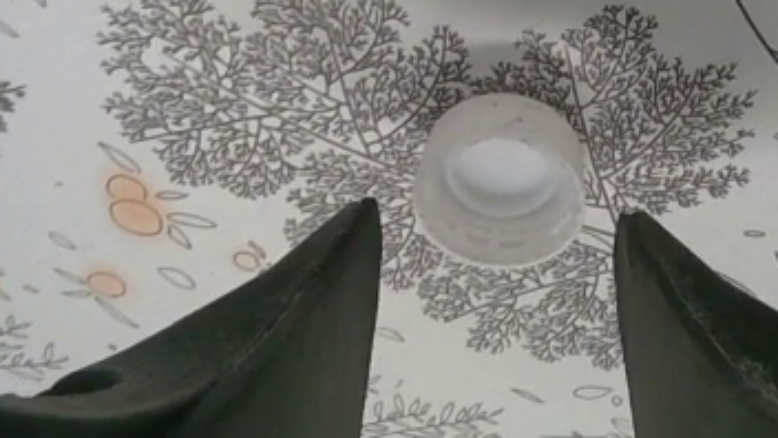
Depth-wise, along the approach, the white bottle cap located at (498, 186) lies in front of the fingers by 1.2 cm.
